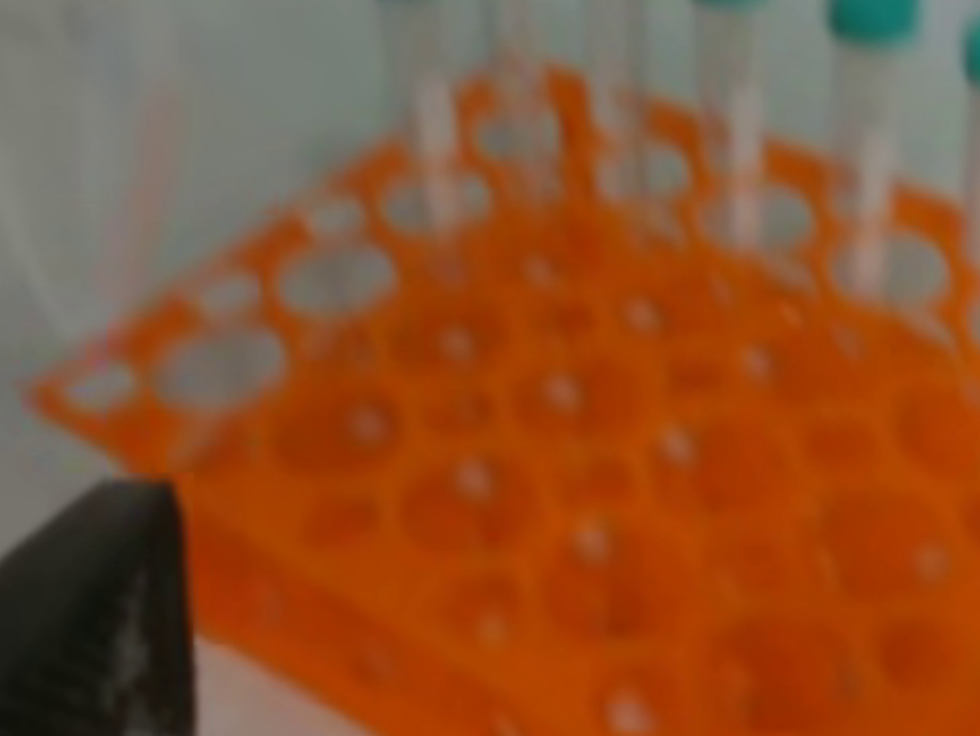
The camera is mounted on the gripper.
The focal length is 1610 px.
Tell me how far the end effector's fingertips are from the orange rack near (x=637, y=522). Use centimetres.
20.5 centimetres.

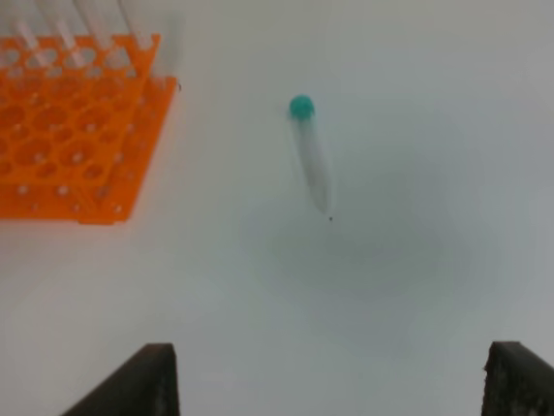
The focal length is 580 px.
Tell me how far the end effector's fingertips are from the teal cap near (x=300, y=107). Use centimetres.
41.4 centimetres.

